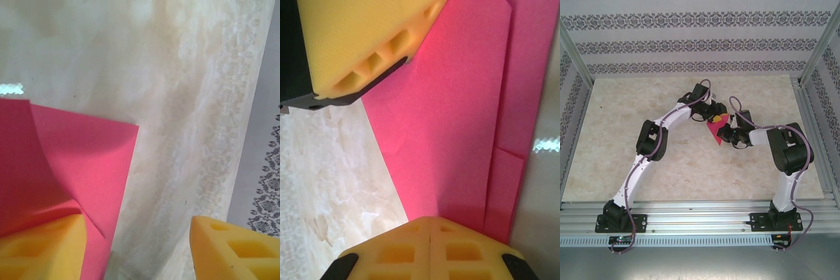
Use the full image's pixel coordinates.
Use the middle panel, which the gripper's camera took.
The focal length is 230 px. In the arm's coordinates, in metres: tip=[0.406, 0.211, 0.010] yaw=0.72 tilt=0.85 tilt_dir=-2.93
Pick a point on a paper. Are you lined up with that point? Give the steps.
Paper: pixel (460, 116)
Where the gripper would land if it went straight down: (439, 225)
Offset right in the image: about 0.015 m
Offset up in the image: about 0.046 m
Image right, in the arm's axes = (cos(yaw), sin(yaw)) = (cos(0.72), sin(0.72)) = (0.752, 0.659)
Image up, in the arm's axes = (-sin(yaw), cos(yaw)) = (-0.659, 0.752)
Move = offset right * image right + offset up * image up = 0.015 * (0.752, 0.659) + 0.046 * (-0.659, 0.752) = (-0.019, 0.044) m
New position = tip + move = (0.406, 0.211) + (-0.019, 0.044) = (0.387, 0.255) m
Distance to move = sqrt((-0.019)^2 + 0.044^2) = 0.048 m
Lined up (within 0.02 m)? 0.048 >= 0.02, so no
